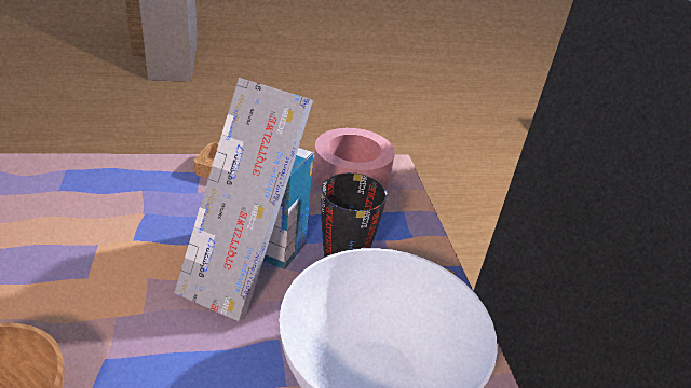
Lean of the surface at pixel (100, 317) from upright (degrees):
90
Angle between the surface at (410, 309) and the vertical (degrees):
38
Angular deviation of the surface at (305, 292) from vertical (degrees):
16
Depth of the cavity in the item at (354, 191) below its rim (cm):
9.9
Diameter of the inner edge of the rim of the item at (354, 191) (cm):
6.9
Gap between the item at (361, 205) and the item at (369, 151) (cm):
10.2
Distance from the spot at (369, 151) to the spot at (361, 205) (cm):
19.6
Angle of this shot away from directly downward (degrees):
54
